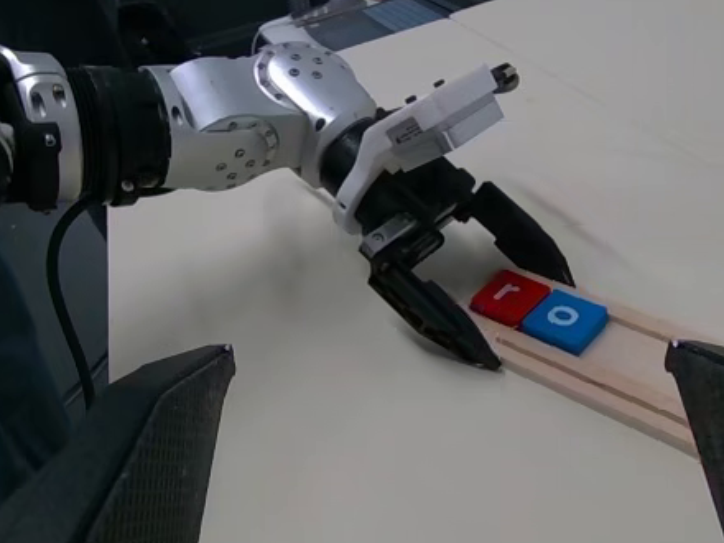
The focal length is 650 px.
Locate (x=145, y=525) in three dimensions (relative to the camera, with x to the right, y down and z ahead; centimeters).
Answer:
(-2.3, 2.7, 6.8)

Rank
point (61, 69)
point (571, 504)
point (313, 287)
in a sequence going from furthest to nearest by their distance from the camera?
1. point (313, 287)
2. point (61, 69)
3. point (571, 504)

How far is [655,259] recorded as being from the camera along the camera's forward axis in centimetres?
34.6

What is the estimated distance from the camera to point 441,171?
0.34 m

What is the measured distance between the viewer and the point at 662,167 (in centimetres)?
41.6

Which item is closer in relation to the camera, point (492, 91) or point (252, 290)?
point (492, 91)

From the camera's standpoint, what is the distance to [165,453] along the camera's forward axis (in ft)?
0.24

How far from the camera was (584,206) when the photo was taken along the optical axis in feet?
1.30

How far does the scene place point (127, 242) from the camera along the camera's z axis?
1.529 ft

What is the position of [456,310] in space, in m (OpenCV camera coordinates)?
(0.045, 0.019, 0.308)

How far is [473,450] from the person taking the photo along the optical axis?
0.27 meters

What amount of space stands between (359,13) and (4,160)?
33.99 inches

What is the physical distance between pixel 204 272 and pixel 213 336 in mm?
65

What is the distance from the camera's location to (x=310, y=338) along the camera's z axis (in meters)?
0.35

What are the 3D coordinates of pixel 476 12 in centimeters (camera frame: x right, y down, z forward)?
(12.7, -28.7, 72.6)

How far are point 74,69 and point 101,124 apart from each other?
30mm

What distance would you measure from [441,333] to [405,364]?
0.03m

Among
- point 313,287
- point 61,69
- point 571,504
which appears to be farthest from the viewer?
point 313,287

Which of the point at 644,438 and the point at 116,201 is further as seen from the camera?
the point at 116,201

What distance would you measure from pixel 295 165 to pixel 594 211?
7.14 inches

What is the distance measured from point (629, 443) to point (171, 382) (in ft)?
0.76

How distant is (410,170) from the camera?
1.029ft
